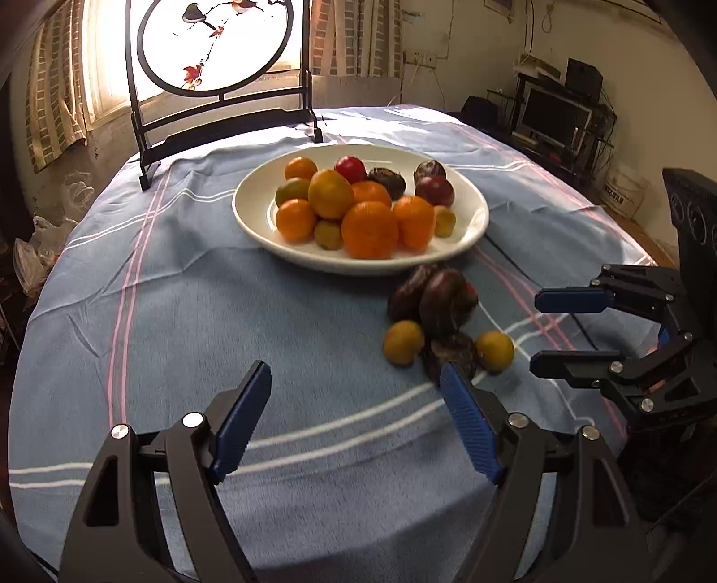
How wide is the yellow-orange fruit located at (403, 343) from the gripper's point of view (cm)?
I'd say 2.4 cm.
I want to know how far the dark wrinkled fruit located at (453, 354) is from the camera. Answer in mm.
Close to 151 mm.
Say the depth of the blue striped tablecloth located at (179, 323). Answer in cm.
Estimated at 17.8 cm.
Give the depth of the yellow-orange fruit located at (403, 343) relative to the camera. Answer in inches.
It's about 6.1 in away.
